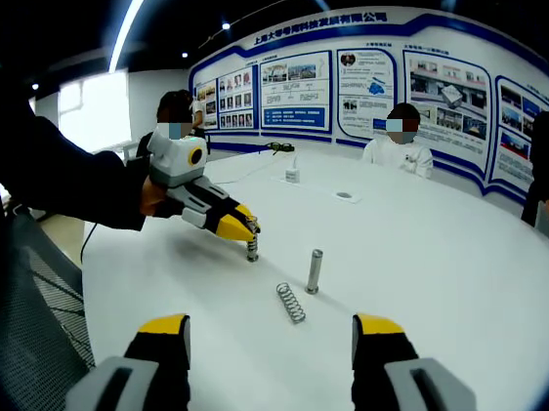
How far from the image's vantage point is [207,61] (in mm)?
3314

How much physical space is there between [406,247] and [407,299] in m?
0.13

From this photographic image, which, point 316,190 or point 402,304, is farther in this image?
point 316,190

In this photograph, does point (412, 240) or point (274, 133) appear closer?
point (412, 240)

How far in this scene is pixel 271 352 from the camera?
154 mm

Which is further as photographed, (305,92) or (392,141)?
(305,92)

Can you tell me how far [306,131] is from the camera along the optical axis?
247.5 cm

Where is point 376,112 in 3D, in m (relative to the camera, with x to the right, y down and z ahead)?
(1.054, -0.982, 1.797)

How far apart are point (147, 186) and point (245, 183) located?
0.38m

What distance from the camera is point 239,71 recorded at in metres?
2.85

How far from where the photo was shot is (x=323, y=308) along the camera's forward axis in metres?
0.20

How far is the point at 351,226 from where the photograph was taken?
372 millimetres

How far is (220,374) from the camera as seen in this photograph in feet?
0.42

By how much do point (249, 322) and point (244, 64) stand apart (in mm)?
3541

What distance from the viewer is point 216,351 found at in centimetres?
15.2

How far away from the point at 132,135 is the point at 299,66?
353.7 cm

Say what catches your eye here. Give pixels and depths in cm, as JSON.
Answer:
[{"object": "loose spring", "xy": [290, 303], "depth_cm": 20.2}, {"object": "bare metal pin", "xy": [315, 270], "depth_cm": 21.3}]

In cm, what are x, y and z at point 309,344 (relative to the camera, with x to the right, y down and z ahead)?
(3.4, 13.2, 16.2)
